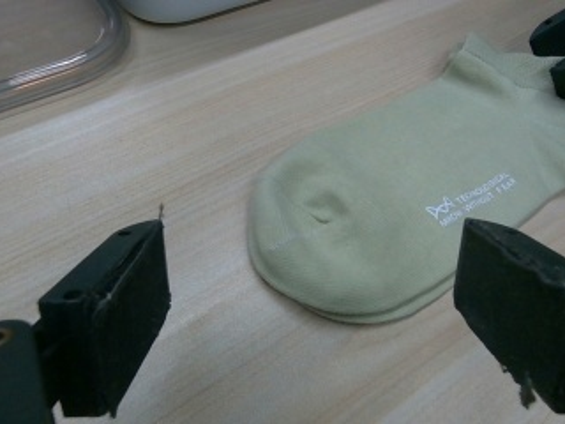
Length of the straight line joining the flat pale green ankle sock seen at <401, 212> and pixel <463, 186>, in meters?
Around 0.033 meters.

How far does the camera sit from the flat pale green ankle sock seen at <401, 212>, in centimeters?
It's 15.3 centimeters away.

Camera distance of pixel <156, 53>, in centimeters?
19.1 centimeters from the camera.

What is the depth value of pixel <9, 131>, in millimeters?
158 millimeters from the camera.

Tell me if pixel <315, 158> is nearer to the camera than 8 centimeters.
no

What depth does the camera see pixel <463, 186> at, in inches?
6.4 inches from the camera.

